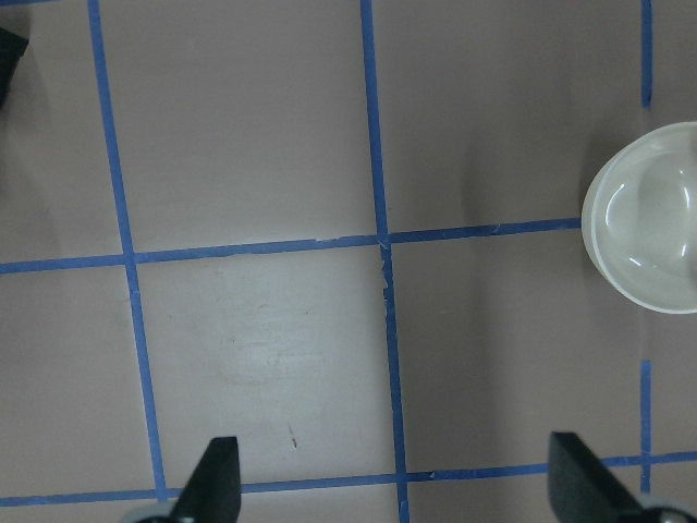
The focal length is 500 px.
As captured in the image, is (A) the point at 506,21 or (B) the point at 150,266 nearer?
(A) the point at 506,21

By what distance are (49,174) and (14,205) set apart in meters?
0.045

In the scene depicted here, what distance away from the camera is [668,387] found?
0.486m

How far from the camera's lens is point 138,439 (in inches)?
19.62

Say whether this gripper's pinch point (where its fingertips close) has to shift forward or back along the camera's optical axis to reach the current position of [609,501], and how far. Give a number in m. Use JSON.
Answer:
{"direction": "back", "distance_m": 0.050}

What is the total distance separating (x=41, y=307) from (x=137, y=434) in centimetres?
15.3

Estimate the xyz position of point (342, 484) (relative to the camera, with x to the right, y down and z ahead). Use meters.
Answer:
(-0.009, 0.220, 0.502)

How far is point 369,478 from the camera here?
1.643 ft

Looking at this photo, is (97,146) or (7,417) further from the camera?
(7,417)

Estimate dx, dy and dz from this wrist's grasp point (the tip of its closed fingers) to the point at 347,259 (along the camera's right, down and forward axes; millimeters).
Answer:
(-16, -61, 311)

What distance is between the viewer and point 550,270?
0.471m

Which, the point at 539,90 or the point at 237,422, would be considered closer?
the point at 539,90

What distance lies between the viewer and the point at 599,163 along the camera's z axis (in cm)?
45.7

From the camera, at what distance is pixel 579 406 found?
1.605ft

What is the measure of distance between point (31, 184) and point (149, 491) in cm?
31.9

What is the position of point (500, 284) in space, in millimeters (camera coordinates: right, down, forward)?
(139, 20, 473)

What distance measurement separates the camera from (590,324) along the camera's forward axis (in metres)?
0.478

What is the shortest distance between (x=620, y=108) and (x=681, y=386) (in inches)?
10.66

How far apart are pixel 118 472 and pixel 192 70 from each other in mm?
395

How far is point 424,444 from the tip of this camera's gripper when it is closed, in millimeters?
361

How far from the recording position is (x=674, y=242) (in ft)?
1.528

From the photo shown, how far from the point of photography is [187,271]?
474mm

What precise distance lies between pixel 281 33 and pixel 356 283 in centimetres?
23.3

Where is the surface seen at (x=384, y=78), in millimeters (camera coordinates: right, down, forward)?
(30, -164, 448)

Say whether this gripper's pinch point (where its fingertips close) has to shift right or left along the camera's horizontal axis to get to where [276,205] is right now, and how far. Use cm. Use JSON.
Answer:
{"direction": "left", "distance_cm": 8.2}
